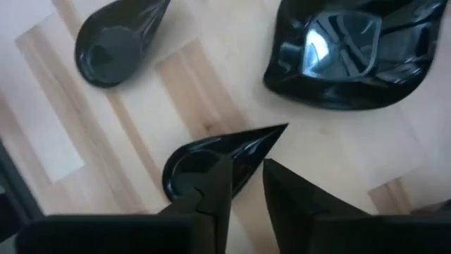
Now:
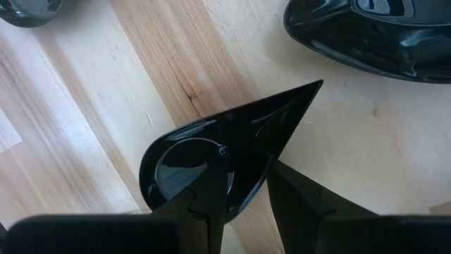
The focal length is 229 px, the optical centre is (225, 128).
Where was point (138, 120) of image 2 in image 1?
[171, 144]
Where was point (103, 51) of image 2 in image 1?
[150, 101]
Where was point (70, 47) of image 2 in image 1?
[127, 98]
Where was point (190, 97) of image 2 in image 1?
[207, 127]
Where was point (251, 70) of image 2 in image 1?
[245, 108]
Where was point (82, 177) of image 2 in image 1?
[127, 189]
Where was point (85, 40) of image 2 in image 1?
[138, 94]
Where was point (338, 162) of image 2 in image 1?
[306, 164]
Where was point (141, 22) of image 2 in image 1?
[176, 82]
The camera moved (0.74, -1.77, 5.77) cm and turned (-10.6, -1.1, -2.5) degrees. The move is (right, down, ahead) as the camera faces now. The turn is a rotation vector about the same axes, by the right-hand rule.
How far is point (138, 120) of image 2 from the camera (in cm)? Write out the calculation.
In image 1: (171, 144)
Lens distortion: small
Corrected for the turn = (171, 144) rotated by (10.6, 1.1, 2.5) degrees = (176, 99)
Disparity in x = 176 - 138 = 38 px
Pixels from centre = 176 - 225 = -49 px
Depth = (focal length * move right - pixels from centre * move ahead) / disparity = (229 * 0.74 - (-49) * 5.77) / 38 = (169.46 - (-282.73)) / 38 = 452.19 / 38 = 11.9 cm
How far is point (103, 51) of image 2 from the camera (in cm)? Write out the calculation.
In image 1: (150, 101)
Lens distortion: small
Corrected for the turn = (150, 101) rotated by (10.6, 1.1, 2.5) degrees = (154, 54)
Disparity in x = 154 - 103 = 51 px
Pixels from centre = 154 - 225 = -71 px
Depth = (focal length * move right - pixels from centre * move ahead) / disparity = (229 * 0.74 - (-71) * 5.77) / 51 = (169.46 - (-409.67)) / 51 = 579.13 / 51 = 11.4 cm
